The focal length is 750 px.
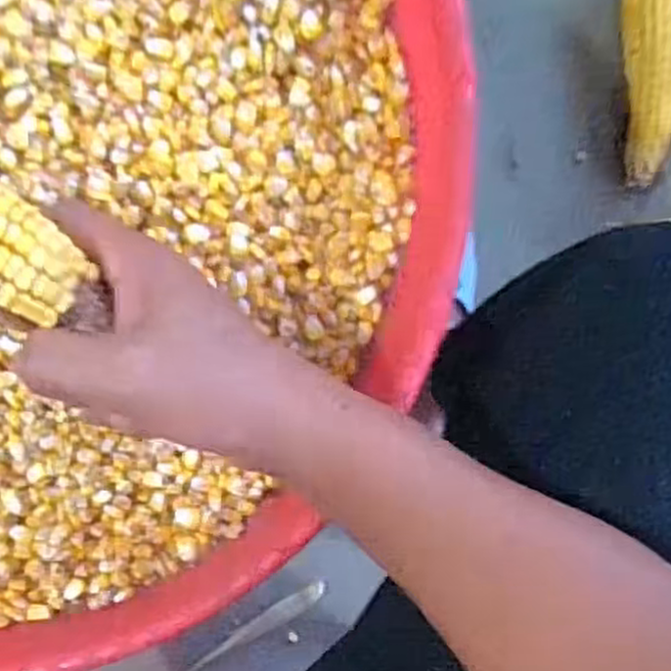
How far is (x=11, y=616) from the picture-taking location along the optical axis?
344 mm

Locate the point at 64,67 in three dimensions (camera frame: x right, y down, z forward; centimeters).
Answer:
(-12.4, -11.4, 39.0)

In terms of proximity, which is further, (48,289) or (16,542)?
(16,542)

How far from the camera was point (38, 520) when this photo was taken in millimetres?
350

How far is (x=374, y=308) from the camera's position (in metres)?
0.374

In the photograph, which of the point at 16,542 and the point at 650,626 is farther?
the point at 16,542

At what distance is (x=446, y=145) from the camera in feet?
1.156

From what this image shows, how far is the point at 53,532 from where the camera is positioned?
1.146 ft

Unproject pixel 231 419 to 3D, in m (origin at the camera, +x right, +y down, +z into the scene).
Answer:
(-0.037, 0.032, 0.268)

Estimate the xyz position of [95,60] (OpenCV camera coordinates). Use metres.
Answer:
(-0.109, -0.117, 0.387)

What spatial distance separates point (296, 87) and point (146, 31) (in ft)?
0.236

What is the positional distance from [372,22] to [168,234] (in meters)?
0.132

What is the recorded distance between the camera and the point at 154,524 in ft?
1.170

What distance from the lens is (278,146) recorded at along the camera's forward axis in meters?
0.377

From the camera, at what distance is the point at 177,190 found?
14.74 inches

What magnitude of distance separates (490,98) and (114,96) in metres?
0.524

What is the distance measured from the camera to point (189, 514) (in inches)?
14.06

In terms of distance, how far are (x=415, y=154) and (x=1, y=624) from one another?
0.970 ft

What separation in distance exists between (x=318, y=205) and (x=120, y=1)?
4.91 inches

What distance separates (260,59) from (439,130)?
0.089 metres

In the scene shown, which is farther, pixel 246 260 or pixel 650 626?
pixel 246 260
